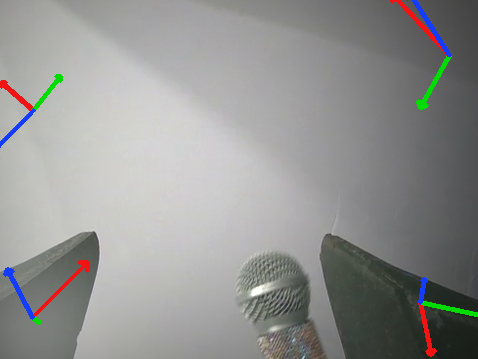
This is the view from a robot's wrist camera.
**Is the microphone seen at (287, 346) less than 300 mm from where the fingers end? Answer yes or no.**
yes

